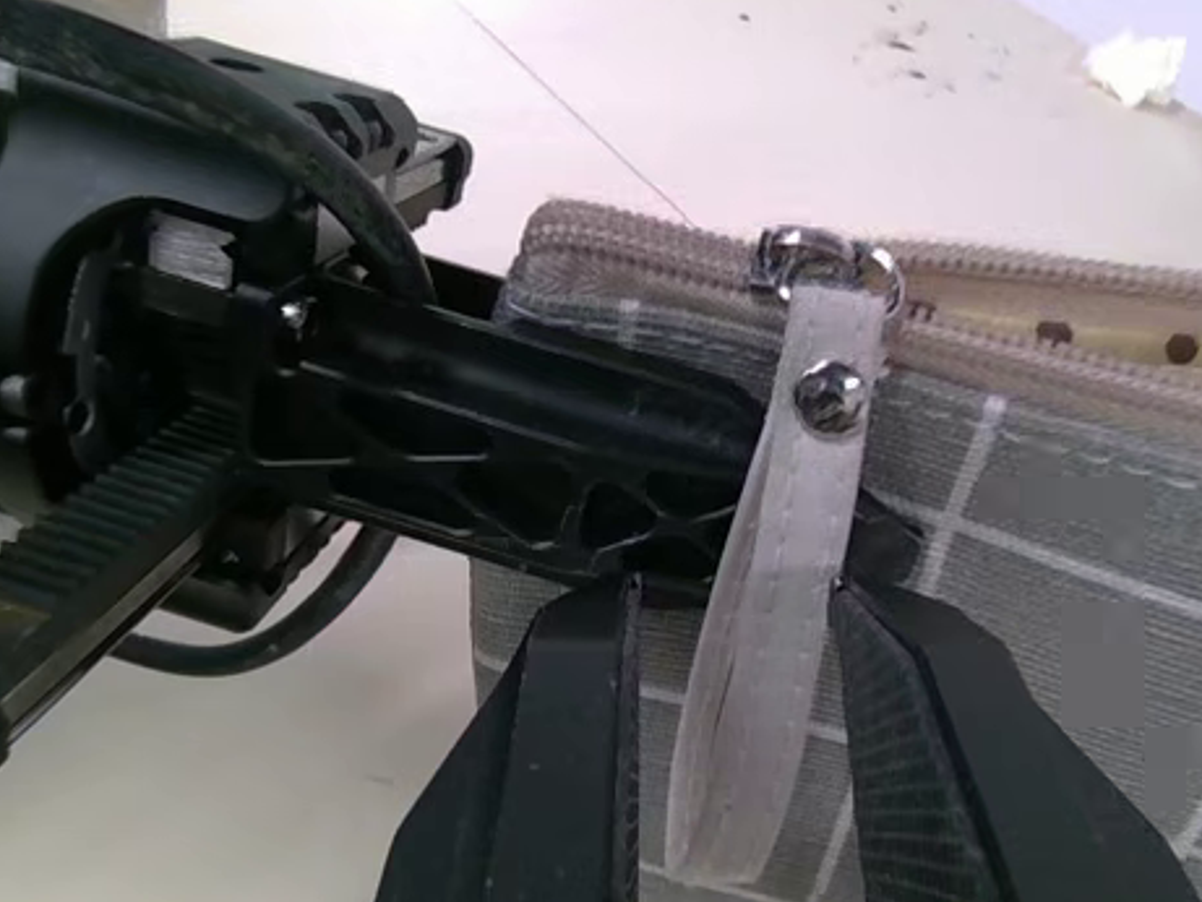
Q1. open gripper how much for the grey pull strap? Reply in plain English.
A1. Best guess: 1.1 cm.

Q2. Longest visible extent of the grey pull strap? Reply in plain English.
A2. Estimated 6.6 cm.

Q3. How distant is the zip slider from the grey pull strap? Reply in plain English.
A3. My estimate is 3.4 cm.

